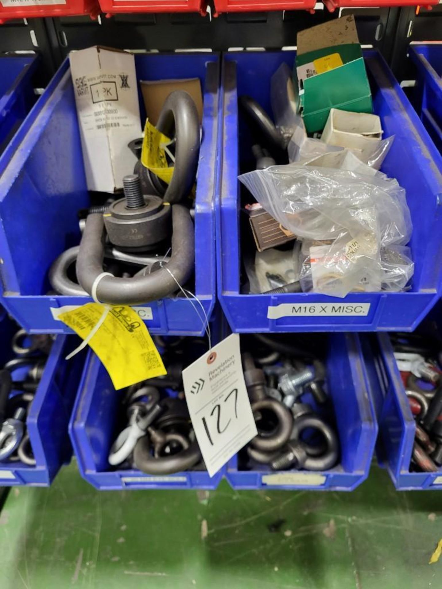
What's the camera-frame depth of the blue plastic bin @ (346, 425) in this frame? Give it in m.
approx. 0.79 m

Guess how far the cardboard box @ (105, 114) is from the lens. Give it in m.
approx. 0.80 m

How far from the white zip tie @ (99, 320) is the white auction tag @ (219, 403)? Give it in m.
approx. 0.18 m

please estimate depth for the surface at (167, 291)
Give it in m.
approx. 0.62 m

